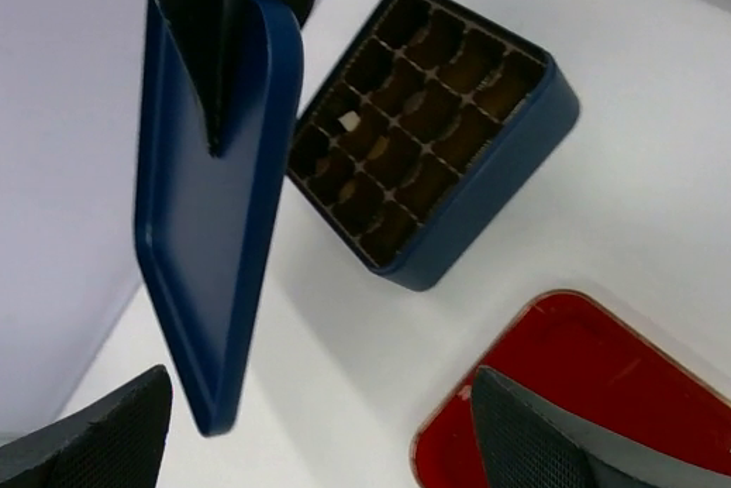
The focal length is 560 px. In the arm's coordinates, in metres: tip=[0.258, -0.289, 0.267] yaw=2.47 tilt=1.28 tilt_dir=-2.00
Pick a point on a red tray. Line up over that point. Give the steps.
Red tray: at (565, 347)
Spot straight below the gripper: (582, 443)
Offset right in the image ≈ -0.002 m
Offset up in the image ≈ 0.061 m
Image right, in the arm's axes = (cos(yaw), sin(yaw)) = (cos(2.47), sin(2.47)) = (-0.783, 0.622)
Image up, in the arm's axes = (-sin(yaw), cos(yaw)) = (-0.622, -0.783)
Move = offset right · image right + offset up · image up = -0.002 · (-0.783, 0.622) + 0.061 · (-0.622, -0.783) = (-0.036, -0.049) m
Target = tip + move = (0.258, -0.289) + (-0.036, -0.049) = (0.222, -0.338) m
Distance to move = √((-0.036)² + (-0.049)²) = 0.061 m
Lined up already (within 0.02 m)? 0.061 ≥ 0.02, so no
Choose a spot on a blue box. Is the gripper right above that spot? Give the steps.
Blue box: at (440, 110)
Spot straight below the gripper: (582, 443)
Offset right in the image ≈ -0.056 m
Offset up in the image ≈ 0.241 m
Image right, in the arm's axes = (cos(yaw), sin(yaw)) = (cos(2.47), sin(2.47)) = (-0.783, 0.622)
Image up, in the arm's axes = (-sin(yaw), cos(yaw)) = (-0.622, -0.783)
Move = offset right · image right + offset up · image up = -0.056 · (-0.783, 0.622) + 0.241 · (-0.622, -0.783) = (-0.106, -0.224) m
Target = tip + move = (0.258, -0.289) + (-0.106, -0.224) = (0.152, -0.513) m
Distance to move = √((-0.106)² + (-0.224)²) = 0.248 m
Lined up (within 0.02 m)? 0.248 ≥ 0.02, so no
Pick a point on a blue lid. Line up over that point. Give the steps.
Blue lid: at (206, 209)
Spot straight below the gripper: (582, 443)
Offset right in the image ≈ -0.101 m
Offset up in the image ≈ 0.101 m
Image right, in the arm's axes = (cos(yaw), sin(yaw)) = (cos(2.47), sin(2.47)) = (-0.783, 0.622)
Image up, in the arm's axes = (-sin(yaw), cos(yaw)) = (-0.622, -0.783)
Move = offset right · image right + offset up · image up = -0.101 · (-0.783, 0.622) + 0.101 · (-0.622, -0.783) = (0.016, -0.142) m
Target = tip + move = (0.258, -0.289) + (0.016, -0.142) = (0.274, -0.431) m
Distance to move = √(0.016² + (-0.142)²) = 0.143 m
Lined up already (within 0.02 m)? 0.143 ≥ 0.02, so no
